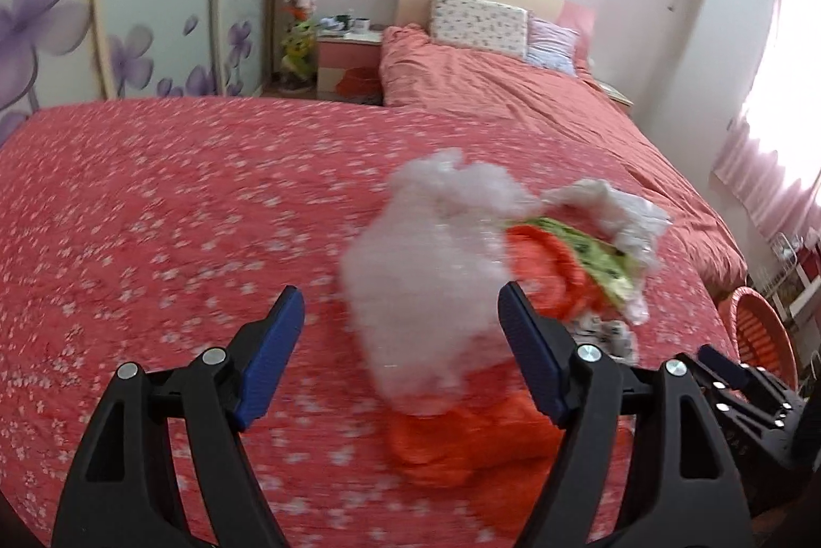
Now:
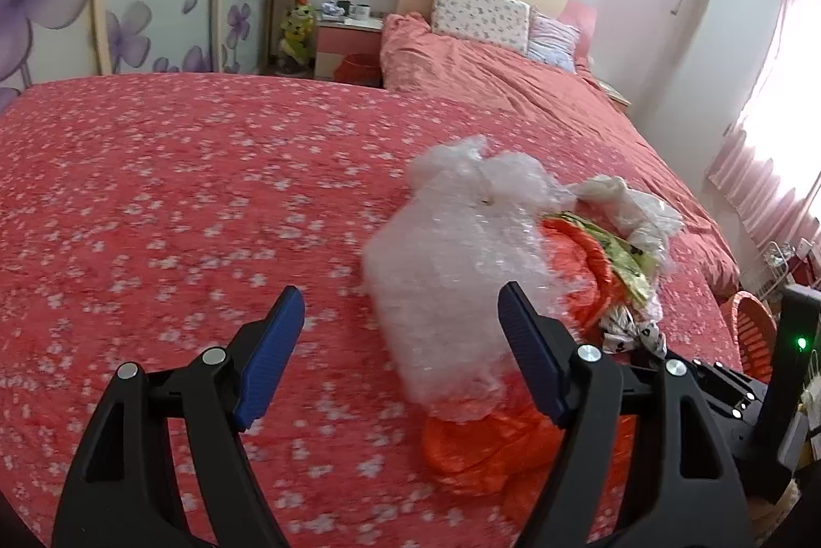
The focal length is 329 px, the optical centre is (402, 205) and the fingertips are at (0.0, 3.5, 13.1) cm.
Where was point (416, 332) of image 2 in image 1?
[386, 334]
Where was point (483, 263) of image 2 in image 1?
[446, 269]
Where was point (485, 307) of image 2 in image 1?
[447, 310]
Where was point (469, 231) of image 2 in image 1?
[435, 239]
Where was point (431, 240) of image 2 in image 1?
[400, 249]
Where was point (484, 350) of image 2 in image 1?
[444, 350]
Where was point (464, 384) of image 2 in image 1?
[426, 381]
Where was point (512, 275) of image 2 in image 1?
[472, 280]
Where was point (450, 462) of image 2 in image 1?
[415, 454]
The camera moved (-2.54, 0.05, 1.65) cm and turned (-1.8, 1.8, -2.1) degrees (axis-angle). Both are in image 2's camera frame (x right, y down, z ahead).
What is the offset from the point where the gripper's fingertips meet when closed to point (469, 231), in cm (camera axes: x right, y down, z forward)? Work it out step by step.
Same point in image 1: (435, 239)
Lens distortion: small
Without the rotation = (435, 239) rotated by (1.8, -1.8, 2.1) degrees = (423, 230)
Disparity in x = 423 - 469 = -46 px
Pixels from centre = 423 - 402 = 21 px
Depth = (focal length · move right - pixels from centre · move ahead) / disparity = (329 · (-2.54) - 21 · 1.65) / (-46) = (-835.66 - 34.65) / (-46) = -870.31 / (-46) = 18.9 cm
Right of the camera = (x - centre x) · depth / focal length = (469 - 402) · 18.9 / 329 = 3.8 cm
Down from the camera = (y - centre y) · depth / focal length = (231 - 205) · 18.9 / 329 = 1.5 cm
From the fingertips = (right, down, depth) - fingertips = (3.8, 1.5, 18.9) - (0.0, 3.5, 13.1) = (3.8, -2.0, 5.8) cm
Between the fingers? no
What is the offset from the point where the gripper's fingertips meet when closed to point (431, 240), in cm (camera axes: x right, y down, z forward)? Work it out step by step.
Same point in image 1: (400, 249)
Lens distortion: small
Without the rotation = (400, 249) rotated by (1.8, -1.8, 2.1) degrees = (388, 238)
Disparity in x = 388 - 431 = -43 px
Pixels from centre = 388 - 402 = -14 px
Depth = (focal length · move right - pixels from centre · move ahead) / disparity = (329 · (-2.54) - (-14) · 1.65) / (-43) = (-835.66 - (-23.1)) / (-43) = -812.56 / (-43) = 18.9 cm
Right of the camera = (x - centre x) · depth / focal length = (431 - 402) · 18.9 / 329 = 1.7 cm
Down from the camera = (y - centre y) · depth / focal length = (240 - 205) · 18.9 / 329 = 2.0 cm
From the fingertips = (right, down, depth) - fingertips = (1.7, 2.0, 18.9) - (0.0, 3.5, 13.1) = (1.7, -1.5, 5.8) cm
Between the fingers? no
